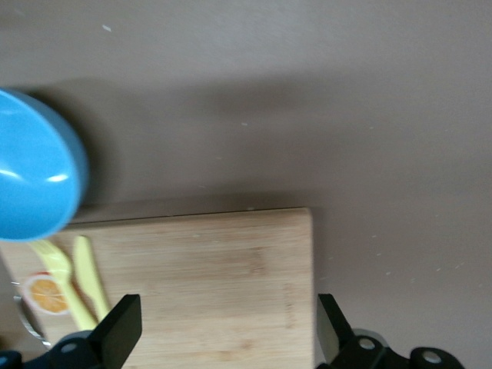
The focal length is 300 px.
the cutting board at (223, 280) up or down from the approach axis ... Down
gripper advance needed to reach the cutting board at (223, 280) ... 6.1 inches
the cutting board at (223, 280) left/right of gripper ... Left
